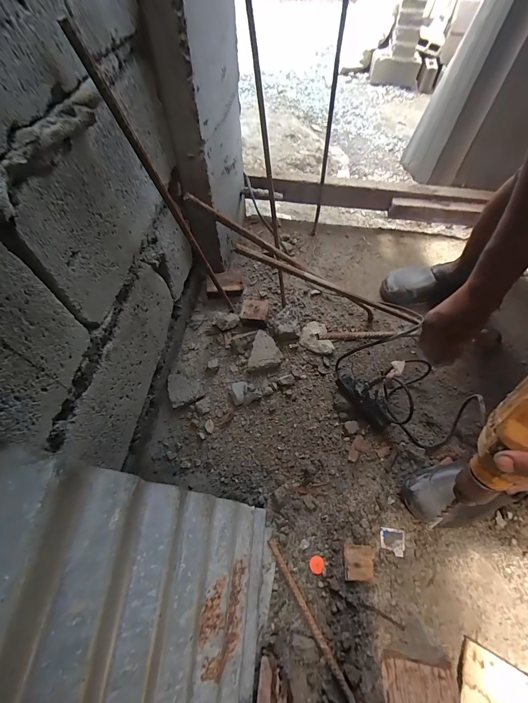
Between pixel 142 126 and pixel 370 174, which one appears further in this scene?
pixel 370 174

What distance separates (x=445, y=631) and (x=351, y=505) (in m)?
0.238

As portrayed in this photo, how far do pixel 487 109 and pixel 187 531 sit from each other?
1291 mm

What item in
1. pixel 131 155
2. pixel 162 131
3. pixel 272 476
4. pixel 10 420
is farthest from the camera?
pixel 272 476

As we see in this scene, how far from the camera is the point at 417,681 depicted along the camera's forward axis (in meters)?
0.246

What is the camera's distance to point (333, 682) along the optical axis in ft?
1.637

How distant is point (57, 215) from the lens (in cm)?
34.1

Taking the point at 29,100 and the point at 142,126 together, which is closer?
the point at 29,100

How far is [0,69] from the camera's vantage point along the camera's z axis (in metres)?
0.257

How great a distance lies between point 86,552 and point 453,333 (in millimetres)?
473

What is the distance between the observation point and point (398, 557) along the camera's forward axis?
1.918ft

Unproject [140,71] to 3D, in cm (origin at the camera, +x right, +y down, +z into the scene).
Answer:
(-18.6, -42.2, 46.5)

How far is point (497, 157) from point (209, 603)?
1.364m

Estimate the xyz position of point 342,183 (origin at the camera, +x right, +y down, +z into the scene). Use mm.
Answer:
(247, -528, 967)

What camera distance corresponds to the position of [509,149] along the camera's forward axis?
96.2 centimetres

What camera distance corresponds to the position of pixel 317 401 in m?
0.739

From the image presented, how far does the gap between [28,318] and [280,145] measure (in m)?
2.170

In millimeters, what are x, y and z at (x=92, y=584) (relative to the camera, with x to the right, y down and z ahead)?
(-115, 157, 208)

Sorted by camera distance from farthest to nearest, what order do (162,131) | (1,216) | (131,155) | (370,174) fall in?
(370,174)
(162,131)
(131,155)
(1,216)

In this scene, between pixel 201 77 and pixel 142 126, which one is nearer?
pixel 142 126

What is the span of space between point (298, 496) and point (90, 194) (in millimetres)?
621

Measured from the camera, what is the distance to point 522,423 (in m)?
0.307

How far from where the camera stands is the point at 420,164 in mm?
1100
